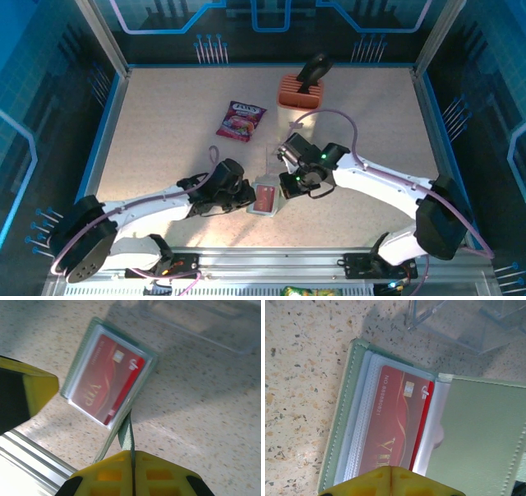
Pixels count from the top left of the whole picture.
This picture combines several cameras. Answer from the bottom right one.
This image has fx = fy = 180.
In the wrist view, the vertical jog that puts the tool tip in line with the card holder at [340, 429] is 0.010 m up.
The axial distance from the jaws to the card holder at [340, 429] is 0.029 m.
Looking down the gripper's axis, the fingertips are behind the red card at [395, 424] by 0.046 m.
The left/right displacement of the red card at [395, 424] relative to the tool tip is 0.003 m right.
